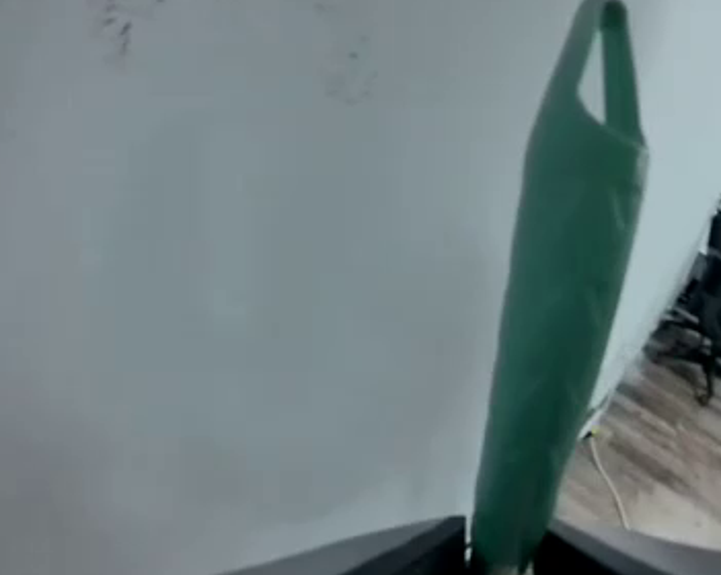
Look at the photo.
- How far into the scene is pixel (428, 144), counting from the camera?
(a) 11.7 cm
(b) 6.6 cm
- (a)
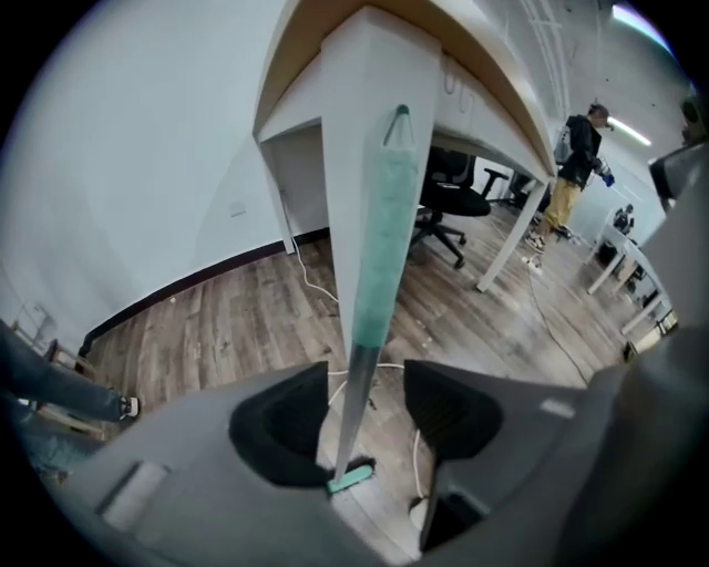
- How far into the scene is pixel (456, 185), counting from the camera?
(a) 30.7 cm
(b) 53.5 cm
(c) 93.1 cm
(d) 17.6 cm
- (c)
